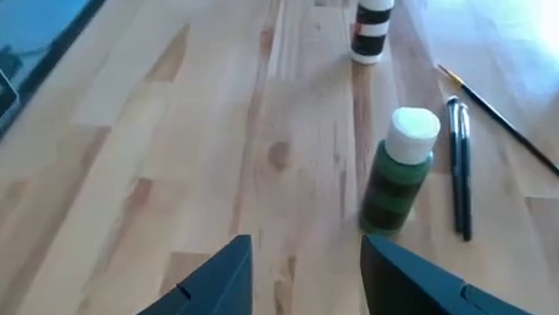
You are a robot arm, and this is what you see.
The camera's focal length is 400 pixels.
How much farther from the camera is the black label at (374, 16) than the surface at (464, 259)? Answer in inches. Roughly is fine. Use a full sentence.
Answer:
The distance from the camera to the black label at (374, 16) exceeds that to the surface at (464, 259) by 5 in.
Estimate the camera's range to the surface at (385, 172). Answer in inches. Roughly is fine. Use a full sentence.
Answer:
The camera depth at the surface at (385, 172) is 9 in.
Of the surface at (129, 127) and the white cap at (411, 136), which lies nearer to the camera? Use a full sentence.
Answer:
Of the surface at (129, 127) and the white cap at (411, 136), the camera is closer to the white cap at (411, 136).
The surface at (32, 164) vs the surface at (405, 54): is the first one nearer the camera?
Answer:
Yes.
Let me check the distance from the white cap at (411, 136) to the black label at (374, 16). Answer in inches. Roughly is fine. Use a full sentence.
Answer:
The white cap at (411, 136) and the black label at (374, 16) sit about 8 in from each other.
